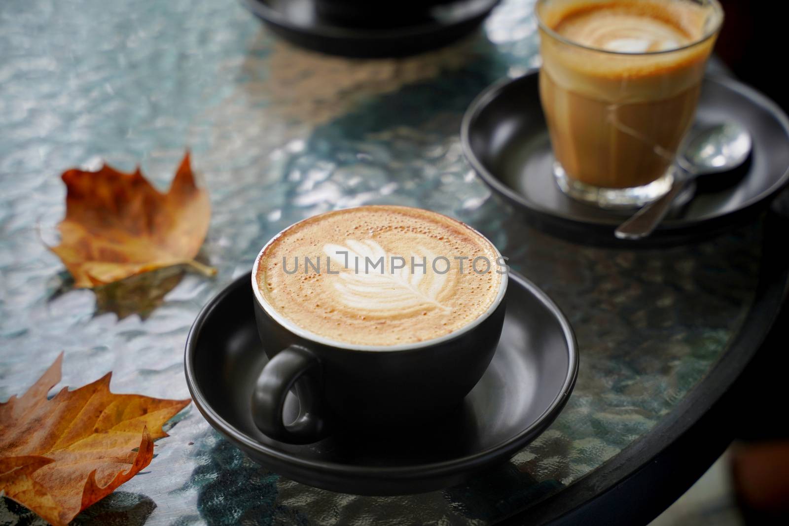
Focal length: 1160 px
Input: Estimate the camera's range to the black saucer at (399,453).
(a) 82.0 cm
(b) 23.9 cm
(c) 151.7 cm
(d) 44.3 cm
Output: d
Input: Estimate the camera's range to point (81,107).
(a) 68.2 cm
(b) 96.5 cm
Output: a
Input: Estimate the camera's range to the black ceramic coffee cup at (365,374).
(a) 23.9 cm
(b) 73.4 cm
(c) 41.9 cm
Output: c
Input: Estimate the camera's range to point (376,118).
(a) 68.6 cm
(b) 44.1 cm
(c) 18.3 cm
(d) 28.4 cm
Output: a
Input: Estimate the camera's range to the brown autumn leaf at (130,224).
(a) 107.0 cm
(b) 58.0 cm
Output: b
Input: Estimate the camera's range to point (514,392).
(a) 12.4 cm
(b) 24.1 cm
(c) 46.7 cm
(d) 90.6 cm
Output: c
